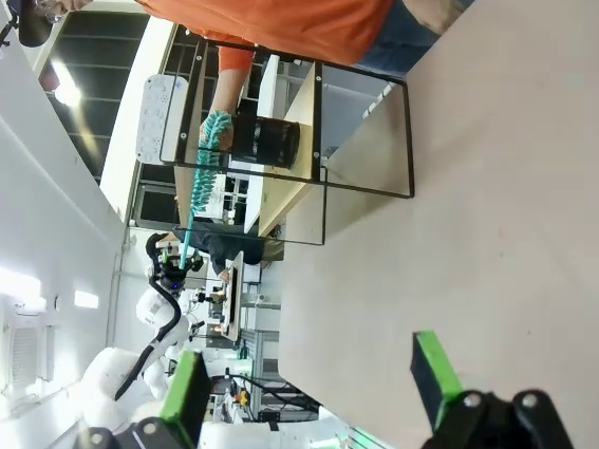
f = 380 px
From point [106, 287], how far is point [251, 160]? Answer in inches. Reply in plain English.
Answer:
Estimated: 201.0 in.
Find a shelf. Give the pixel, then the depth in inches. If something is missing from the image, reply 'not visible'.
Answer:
[299, 112], 23.5 in
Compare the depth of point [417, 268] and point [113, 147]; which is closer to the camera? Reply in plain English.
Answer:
Point [417, 268] is closest.
